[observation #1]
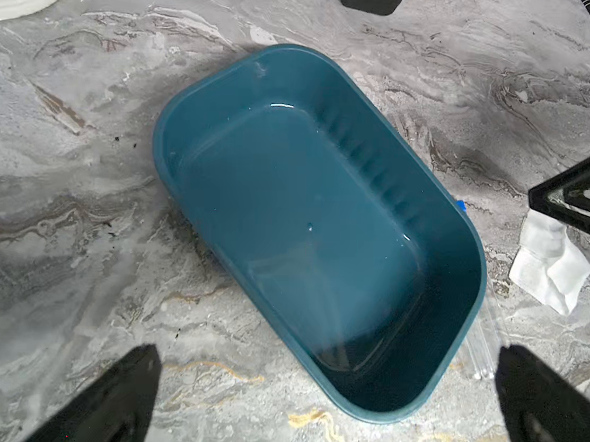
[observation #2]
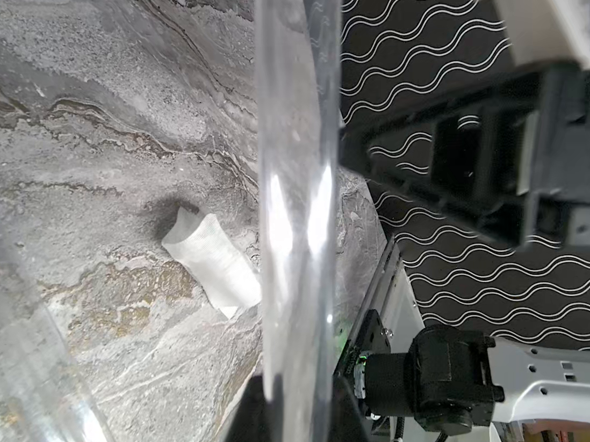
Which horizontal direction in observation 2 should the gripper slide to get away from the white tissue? right
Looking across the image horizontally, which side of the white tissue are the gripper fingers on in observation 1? left
